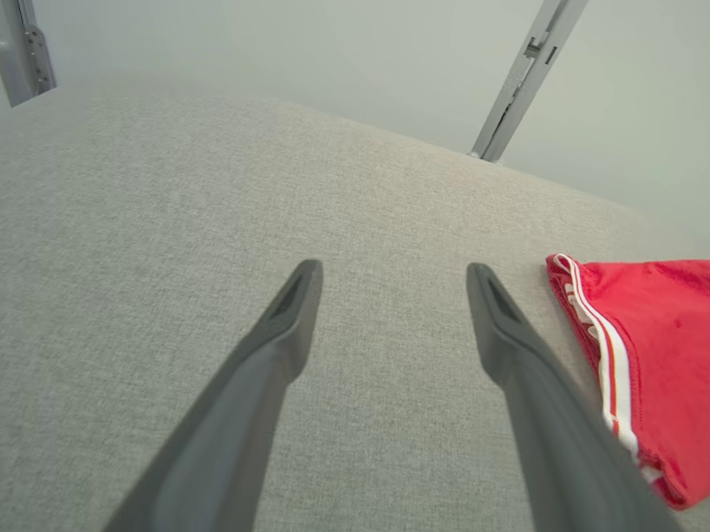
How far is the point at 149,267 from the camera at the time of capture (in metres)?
0.233

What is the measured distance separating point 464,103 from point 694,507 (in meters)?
0.760

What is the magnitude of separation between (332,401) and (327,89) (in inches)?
28.86

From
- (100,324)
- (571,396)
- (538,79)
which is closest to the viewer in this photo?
(571,396)

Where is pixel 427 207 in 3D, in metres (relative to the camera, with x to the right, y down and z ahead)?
(0.071, -0.058, 0.344)

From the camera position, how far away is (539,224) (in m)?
0.376

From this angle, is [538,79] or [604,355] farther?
[538,79]

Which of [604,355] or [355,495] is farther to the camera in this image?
[604,355]

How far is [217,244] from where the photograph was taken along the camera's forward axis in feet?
0.838

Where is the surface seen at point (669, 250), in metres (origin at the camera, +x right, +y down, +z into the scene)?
(0.409, -0.020, 0.428)

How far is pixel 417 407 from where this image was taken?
0.213m

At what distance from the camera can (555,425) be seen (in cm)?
6.1

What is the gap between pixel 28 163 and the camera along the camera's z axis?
0.276m

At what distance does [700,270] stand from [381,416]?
315 mm

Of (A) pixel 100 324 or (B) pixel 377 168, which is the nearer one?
(A) pixel 100 324

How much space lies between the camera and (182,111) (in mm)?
372

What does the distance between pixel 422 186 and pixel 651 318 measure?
23.2 cm

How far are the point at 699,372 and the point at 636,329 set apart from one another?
54mm

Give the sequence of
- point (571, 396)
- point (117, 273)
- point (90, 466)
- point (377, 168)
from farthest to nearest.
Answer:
point (377, 168)
point (117, 273)
point (90, 466)
point (571, 396)

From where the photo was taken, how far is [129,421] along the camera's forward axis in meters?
0.181

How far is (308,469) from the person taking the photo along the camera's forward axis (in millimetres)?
185

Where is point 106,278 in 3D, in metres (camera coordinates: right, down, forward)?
(-0.147, 0.007, 0.222)
